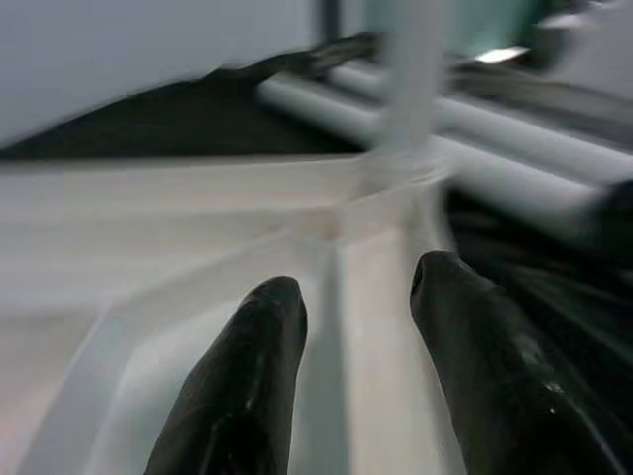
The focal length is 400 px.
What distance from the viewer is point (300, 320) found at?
87 millimetres

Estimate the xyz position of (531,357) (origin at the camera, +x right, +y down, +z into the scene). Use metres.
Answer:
(0.031, 0.017, 0.059)

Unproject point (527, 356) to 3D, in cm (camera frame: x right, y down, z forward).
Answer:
(3.0, 1.7, 5.9)

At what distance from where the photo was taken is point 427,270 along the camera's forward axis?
93 millimetres

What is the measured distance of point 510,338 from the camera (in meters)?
0.062

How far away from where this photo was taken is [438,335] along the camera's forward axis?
0.080 m

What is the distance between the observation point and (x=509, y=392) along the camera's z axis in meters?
0.057

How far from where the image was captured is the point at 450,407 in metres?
0.072

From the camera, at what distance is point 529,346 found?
0.200ft

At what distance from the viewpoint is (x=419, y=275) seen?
9.6 cm

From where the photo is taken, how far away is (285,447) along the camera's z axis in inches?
2.74

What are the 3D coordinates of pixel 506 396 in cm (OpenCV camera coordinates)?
(2.6, 2.2, 5.7)
